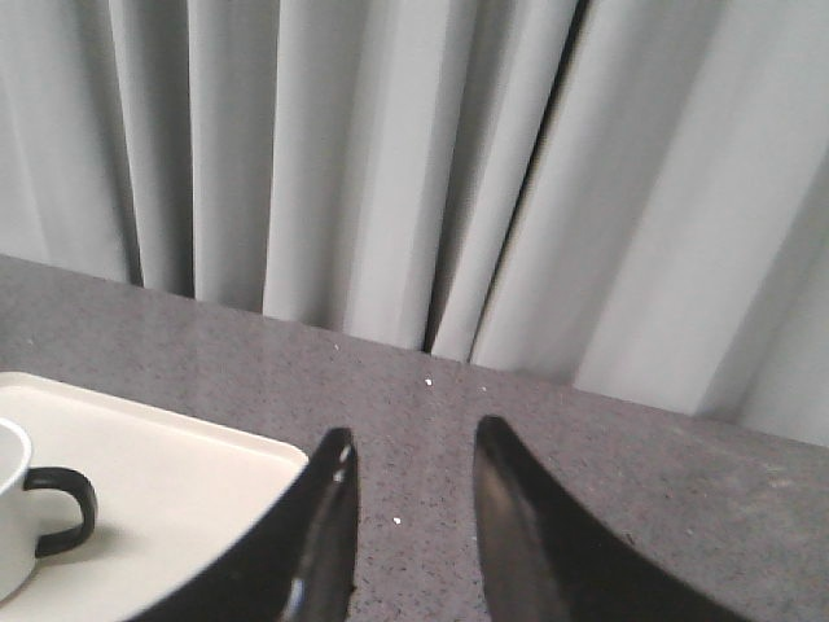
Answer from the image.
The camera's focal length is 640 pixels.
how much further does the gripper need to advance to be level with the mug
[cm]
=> ~20.4 cm
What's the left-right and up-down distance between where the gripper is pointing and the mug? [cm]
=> 23.4 cm left, 20.0 cm down
